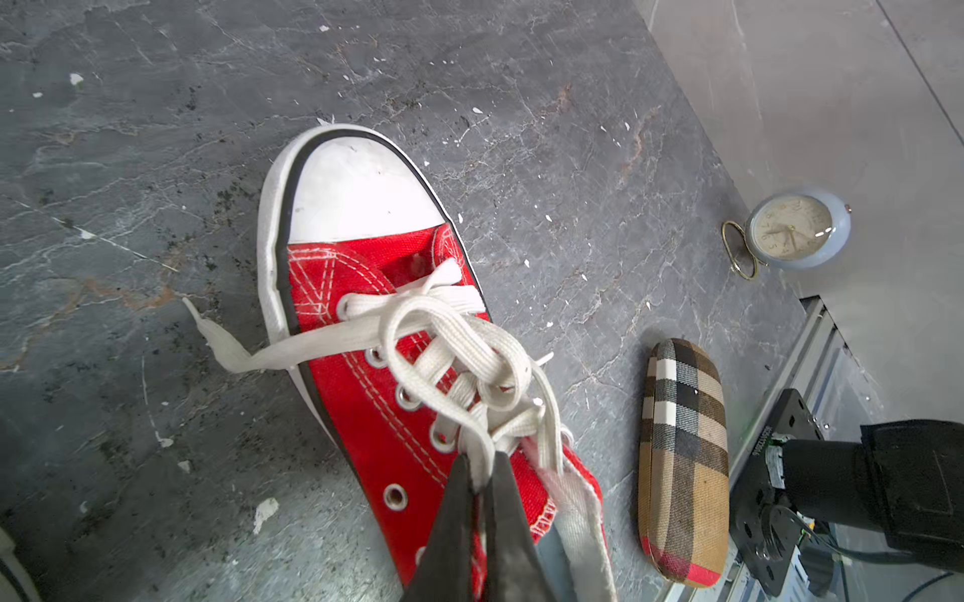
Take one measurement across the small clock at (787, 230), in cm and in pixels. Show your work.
Real size ≈ 8.4 cm
Opposite edges: (778, 193), (798, 269)
Apparent size = √((798 − 778)² + (269 − 193)²) = 79 px
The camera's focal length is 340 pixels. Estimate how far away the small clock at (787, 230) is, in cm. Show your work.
Distance = focal length × real size / apparent size = 340 × 8.4 / 79 = 36.2 cm
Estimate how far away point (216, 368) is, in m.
0.16
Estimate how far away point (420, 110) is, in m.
0.26
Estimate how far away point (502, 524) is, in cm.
7.1
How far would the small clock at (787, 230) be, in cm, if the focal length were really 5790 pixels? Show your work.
Distance = focal length × real size / apparent size = 5790 × 8.4 / 79 = 615.6 cm
